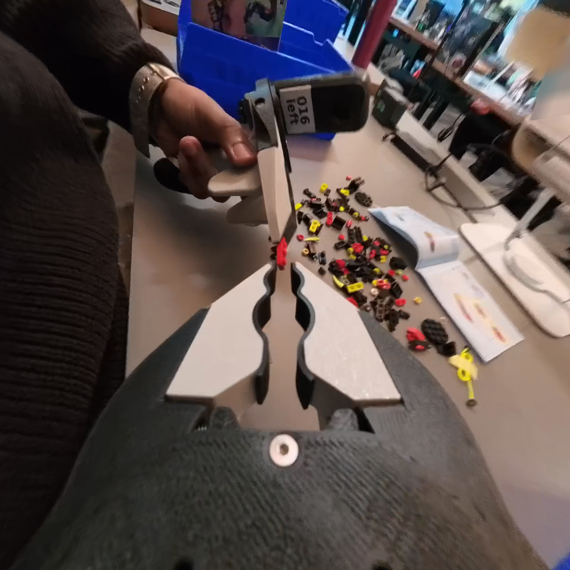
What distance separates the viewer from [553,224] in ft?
8.218

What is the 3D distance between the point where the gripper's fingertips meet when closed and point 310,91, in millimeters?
172

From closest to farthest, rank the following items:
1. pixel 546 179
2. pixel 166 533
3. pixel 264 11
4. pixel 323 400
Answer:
pixel 166 533 < pixel 323 400 < pixel 546 179 < pixel 264 11

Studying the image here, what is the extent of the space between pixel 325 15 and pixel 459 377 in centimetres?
93.2

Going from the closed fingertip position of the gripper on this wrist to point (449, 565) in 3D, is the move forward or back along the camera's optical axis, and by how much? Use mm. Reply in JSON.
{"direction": "back", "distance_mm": 116}

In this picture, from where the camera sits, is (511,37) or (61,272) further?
(511,37)

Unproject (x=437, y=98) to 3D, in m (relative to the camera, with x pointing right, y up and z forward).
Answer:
(1.410, 1.727, 2.217)

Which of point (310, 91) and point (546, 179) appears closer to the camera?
point (310, 91)

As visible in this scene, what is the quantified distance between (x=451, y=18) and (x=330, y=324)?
341.8 cm

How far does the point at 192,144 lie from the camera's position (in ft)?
0.618

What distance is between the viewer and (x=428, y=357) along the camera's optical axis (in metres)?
0.259

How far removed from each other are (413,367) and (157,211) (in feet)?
0.894

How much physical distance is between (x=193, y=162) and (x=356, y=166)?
359mm

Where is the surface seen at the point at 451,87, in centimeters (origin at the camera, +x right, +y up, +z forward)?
(119.3, 141.1, 170.8)

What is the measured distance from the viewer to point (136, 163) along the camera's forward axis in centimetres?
28.4

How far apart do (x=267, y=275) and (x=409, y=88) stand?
3155 millimetres

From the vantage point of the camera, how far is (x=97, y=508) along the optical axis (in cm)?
4.2

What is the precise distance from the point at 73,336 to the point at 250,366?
11.8 centimetres

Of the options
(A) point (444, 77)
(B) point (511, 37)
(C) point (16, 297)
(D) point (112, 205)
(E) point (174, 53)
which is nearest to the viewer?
(C) point (16, 297)

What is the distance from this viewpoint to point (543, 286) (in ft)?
1.332

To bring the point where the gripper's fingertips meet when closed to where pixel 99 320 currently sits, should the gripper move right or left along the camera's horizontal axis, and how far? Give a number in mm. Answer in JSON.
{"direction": "left", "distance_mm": 110}

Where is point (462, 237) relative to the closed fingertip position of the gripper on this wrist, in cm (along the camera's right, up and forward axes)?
(32.2, 7.2, 28.1)

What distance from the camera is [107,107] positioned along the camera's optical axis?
0.777ft

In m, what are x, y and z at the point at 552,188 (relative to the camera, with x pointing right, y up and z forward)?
(0.362, 0.131, 0.323)

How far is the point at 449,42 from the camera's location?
166.2 cm

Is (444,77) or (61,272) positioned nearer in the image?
(61,272)

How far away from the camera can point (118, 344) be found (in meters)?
0.177
